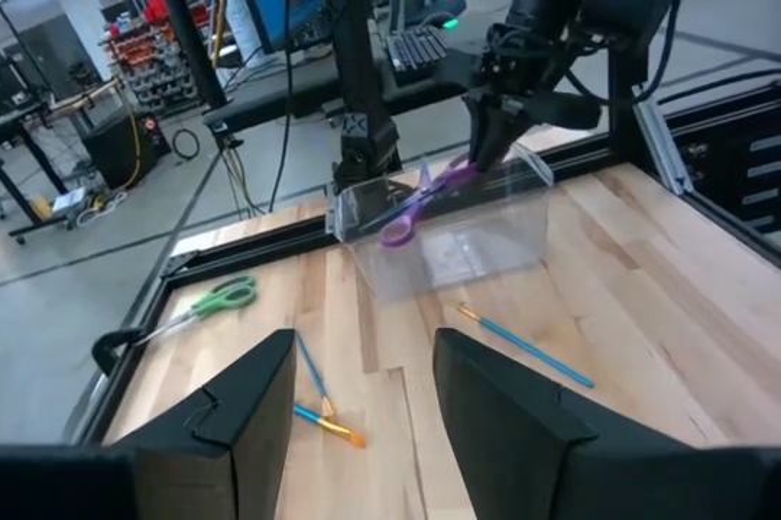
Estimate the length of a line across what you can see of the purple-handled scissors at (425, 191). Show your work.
Physical span ≈ 13.7 cm
Endpoints: (380, 237), (461, 156)
Apparent span = √((461 - 380)² + (237 - 156)²) = 115 px
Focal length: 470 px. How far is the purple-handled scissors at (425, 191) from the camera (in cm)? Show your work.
Distance from the camera = focal length · physical span / apparent span = 470 · 13.7 / 115 = 56.0 cm
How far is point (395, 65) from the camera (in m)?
1.116
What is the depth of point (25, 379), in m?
2.421
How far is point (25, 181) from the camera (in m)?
4.935
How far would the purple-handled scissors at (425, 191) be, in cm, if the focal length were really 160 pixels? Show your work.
Distance from the camera = focal length · physical span / apparent span = 160 · 13.7 / 115 = 19.1 cm
